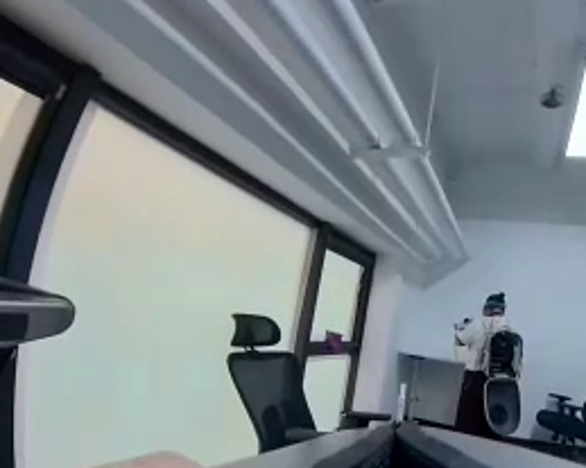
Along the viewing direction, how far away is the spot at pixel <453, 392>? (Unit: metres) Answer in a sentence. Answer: The distance between the camera and the spot at pixel <453, 392> comes out to 2.90m.
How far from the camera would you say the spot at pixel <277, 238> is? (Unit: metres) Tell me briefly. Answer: The spot at pixel <277, 238> sits 2.09m from the camera.
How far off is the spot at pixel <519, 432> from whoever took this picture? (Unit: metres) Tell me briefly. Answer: The spot at pixel <519, 432> is at a depth of 2.50m.
